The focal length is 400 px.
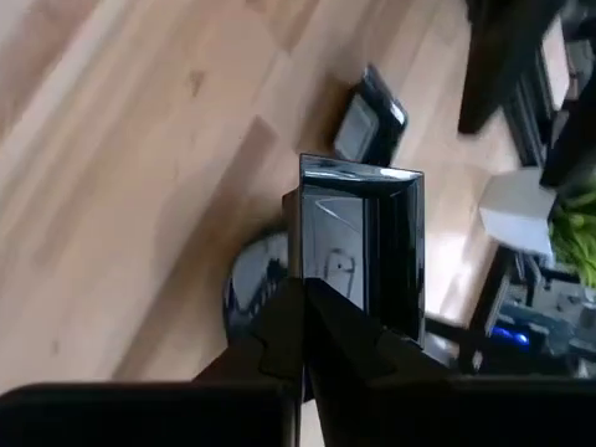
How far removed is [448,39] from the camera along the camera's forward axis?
0.346 m

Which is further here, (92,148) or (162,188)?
(162,188)

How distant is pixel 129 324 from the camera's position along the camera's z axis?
0.595 feet

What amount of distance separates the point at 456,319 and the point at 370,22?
34.1 centimetres

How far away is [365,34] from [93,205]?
0.203 metres

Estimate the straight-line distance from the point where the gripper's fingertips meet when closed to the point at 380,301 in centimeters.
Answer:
4.9

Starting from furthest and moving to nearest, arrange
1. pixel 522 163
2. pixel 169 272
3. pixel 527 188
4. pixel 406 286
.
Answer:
pixel 522 163, pixel 527 188, pixel 169 272, pixel 406 286

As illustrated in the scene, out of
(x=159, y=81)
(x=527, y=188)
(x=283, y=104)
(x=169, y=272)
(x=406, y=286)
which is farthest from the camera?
(x=527, y=188)

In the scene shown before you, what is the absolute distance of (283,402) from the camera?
3.5 cm

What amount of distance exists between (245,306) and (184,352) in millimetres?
41

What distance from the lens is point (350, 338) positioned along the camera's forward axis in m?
0.071

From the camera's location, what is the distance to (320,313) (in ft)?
0.270

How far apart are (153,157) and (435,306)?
339 millimetres

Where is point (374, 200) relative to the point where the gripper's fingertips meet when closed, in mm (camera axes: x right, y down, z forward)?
(25, -27, 38)

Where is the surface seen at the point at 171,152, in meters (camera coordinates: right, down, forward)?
(-0.058, -0.033, 0.181)

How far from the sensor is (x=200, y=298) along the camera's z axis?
20.8 centimetres

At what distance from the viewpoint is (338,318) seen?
8.0cm

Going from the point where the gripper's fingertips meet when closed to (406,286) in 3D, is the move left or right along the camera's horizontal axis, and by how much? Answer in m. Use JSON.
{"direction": "right", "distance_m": 0.035}

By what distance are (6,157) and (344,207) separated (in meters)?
0.121

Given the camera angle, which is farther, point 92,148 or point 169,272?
point 169,272

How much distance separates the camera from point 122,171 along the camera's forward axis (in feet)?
0.545

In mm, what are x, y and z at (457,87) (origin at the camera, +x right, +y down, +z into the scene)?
(143, -122, 373)

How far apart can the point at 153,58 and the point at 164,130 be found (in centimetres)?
3.0

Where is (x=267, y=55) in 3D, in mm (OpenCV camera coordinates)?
(-16, -89, 212)

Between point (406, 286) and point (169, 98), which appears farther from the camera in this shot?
point (169, 98)

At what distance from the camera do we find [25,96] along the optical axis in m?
0.136

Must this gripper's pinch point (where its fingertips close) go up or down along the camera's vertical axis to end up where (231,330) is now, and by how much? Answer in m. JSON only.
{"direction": "down", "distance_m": 0.036}
